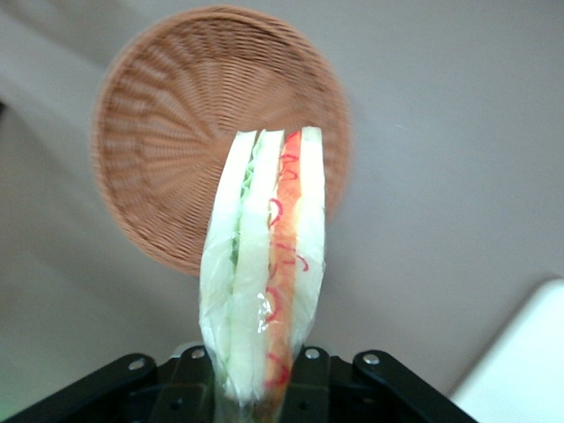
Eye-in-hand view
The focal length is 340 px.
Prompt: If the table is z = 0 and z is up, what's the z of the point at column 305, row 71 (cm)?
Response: It's 4.7 cm up.

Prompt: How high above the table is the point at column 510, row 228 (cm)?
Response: Its height is 0.0 cm.

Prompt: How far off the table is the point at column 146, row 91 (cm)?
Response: It's 2.3 cm up.

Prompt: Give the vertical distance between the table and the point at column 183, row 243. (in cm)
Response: It's 3.0 cm up.

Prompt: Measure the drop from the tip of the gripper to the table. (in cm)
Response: The tips are 26.8 cm up.

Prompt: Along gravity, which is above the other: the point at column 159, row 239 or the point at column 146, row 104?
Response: It's the point at column 159, row 239.

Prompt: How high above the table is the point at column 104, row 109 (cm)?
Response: Its height is 5.2 cm.

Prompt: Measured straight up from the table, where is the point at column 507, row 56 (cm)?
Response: It's 0.0 cm up.

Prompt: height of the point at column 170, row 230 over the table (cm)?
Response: It's 2.3 cm up.

